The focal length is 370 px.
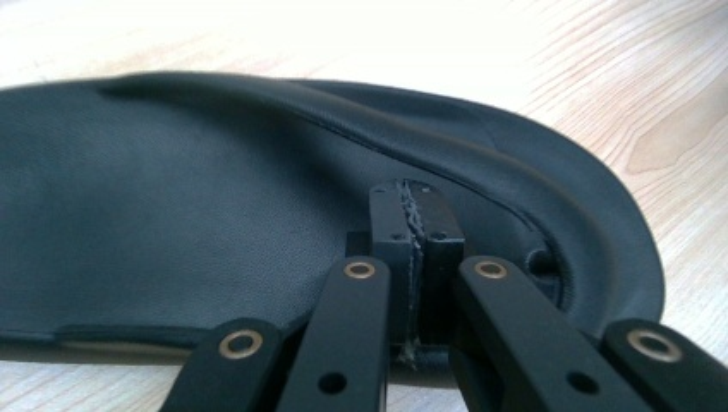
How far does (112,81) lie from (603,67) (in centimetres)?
24.2

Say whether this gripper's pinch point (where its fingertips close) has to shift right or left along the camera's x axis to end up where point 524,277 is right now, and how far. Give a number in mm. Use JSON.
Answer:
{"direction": "right", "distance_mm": 22}

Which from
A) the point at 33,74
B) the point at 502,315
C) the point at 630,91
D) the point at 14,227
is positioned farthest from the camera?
the point at 630,91

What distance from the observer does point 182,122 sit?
134 millimetres

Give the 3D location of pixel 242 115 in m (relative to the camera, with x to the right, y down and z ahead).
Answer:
(-0.045, -0.033, 0.138)

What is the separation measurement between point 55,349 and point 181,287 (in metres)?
0.033

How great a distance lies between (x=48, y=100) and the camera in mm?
121

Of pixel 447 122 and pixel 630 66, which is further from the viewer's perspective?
pixel 630 66

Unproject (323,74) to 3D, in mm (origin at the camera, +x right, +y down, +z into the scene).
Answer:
(-19, -61, 172)

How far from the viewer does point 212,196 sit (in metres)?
0.130

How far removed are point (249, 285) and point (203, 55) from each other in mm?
106

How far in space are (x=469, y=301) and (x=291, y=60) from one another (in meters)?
0.141

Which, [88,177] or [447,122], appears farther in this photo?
[447,122]

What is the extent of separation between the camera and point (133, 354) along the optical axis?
107 mm

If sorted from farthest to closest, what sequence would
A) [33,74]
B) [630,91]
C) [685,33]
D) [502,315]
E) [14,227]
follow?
[685,33] > [630,91] > [33,74] > [14,227] > [502,315]

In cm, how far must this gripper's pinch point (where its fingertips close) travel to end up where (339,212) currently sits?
3.4

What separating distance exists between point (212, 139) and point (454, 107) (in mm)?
100

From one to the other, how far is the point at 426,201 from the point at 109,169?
104 mm

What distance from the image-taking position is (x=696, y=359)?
56 mm

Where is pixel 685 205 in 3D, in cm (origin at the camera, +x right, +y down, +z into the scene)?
(17.1, -0.1, 19.6)

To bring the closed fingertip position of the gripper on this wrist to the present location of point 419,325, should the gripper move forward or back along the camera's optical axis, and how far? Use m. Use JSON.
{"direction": "back", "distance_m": 0.022}

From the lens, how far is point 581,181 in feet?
0.529

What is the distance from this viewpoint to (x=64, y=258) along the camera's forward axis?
0.110m

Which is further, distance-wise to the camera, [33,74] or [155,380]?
[33,74]

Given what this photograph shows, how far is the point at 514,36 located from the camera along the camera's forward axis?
0.204 metres

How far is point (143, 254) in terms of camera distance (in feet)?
0.386

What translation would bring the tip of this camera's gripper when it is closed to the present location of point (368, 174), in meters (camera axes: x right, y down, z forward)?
(-0.008, -0.014, 0.034)
